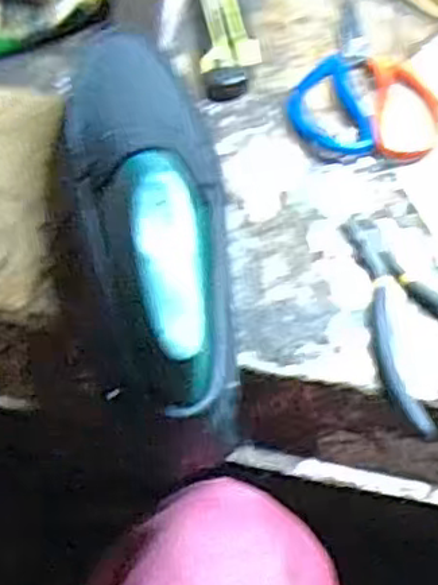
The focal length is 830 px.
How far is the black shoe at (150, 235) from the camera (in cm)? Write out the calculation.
Edge pixels: (129, 33), (168, 418)
Real span parallel to the image plane ≈ 21.3 cm
Span in pixels = √((168 - 129)² + (418 - 33)²) = 387 px
Distance = focal length · real span / span in pixels = 830 · 21.3 / 387 = 45.7 cm
